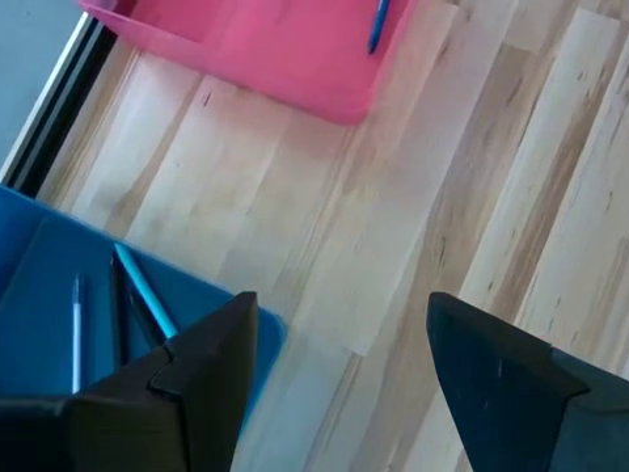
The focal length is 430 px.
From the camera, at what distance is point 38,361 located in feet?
1.143

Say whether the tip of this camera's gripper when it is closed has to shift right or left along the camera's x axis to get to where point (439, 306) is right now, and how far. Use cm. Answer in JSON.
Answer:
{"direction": "right", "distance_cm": 2.0}

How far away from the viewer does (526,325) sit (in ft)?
1.035

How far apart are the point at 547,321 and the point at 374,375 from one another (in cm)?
13.5

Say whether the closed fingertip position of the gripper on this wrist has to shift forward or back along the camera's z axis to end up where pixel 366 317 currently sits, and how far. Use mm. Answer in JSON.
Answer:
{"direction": "forward", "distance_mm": 220}

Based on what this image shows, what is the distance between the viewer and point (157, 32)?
0.316 m

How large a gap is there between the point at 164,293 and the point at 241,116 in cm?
16.3

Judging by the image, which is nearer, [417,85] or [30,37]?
[417,85]

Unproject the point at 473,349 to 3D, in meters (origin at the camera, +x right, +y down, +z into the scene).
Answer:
(0.031, 0.022, 0.083)

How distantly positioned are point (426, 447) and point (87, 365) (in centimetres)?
27.6

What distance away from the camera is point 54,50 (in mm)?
1465

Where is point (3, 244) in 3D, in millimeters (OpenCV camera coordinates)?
(-255, 7, 343)

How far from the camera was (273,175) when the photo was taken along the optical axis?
0.356 meters

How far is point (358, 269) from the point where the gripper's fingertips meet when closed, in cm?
22.8

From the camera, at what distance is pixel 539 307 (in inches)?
12.46

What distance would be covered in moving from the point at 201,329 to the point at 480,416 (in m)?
0.057

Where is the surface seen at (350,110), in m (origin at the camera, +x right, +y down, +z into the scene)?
(0.030, -0.103, 0.350)

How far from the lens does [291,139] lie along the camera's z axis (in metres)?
0.359

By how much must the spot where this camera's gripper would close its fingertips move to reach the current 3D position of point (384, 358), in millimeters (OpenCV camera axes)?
(44, 73, 214)

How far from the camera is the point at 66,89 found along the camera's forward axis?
373mm

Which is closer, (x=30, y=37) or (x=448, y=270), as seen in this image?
(x=448, y=270)

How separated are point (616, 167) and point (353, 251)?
21.3 centimetres

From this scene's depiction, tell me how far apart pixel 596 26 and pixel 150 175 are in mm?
391

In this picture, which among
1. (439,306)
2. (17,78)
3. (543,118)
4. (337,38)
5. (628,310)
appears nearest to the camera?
(439,306)

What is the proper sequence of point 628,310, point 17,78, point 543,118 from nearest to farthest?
point 628,310, point 543,118, point 17,78

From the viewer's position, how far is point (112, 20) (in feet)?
1.098

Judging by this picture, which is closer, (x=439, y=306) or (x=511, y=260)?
(x=439, y=306)
